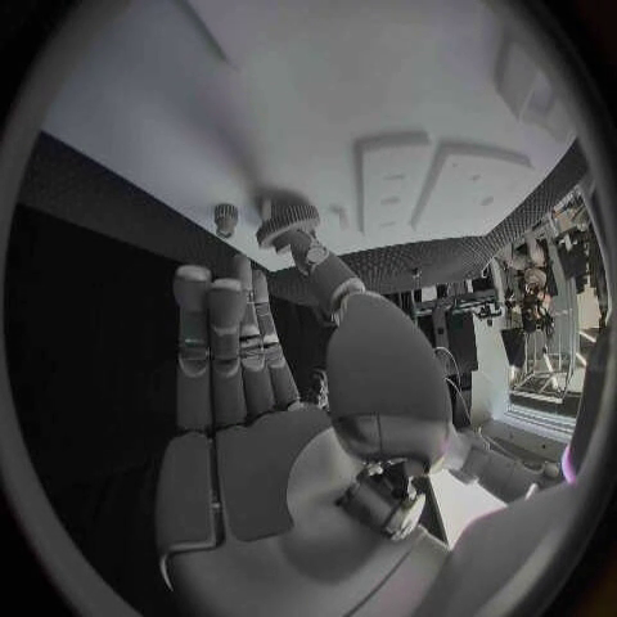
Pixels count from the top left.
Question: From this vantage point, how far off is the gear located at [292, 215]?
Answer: 132 mm

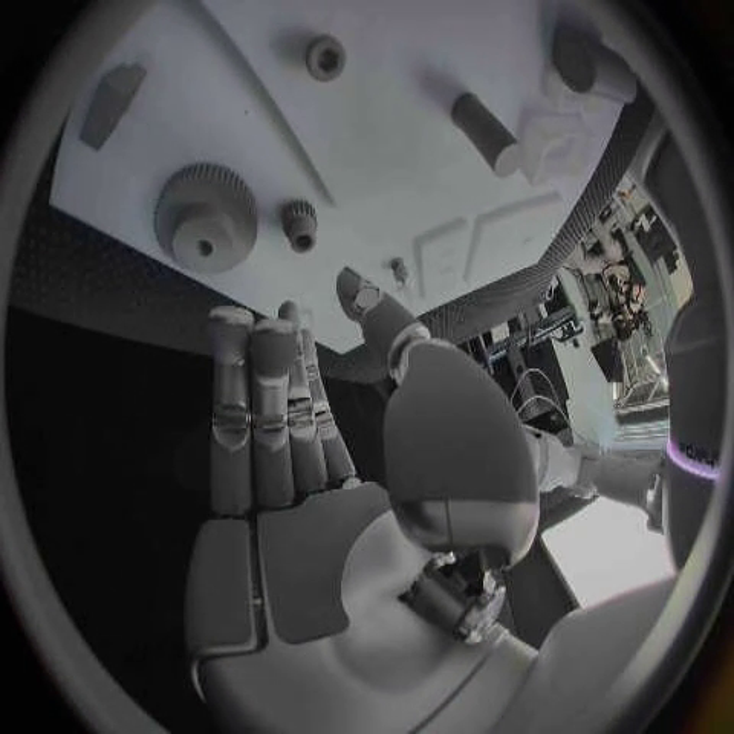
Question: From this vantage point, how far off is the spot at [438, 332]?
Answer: 458 mm

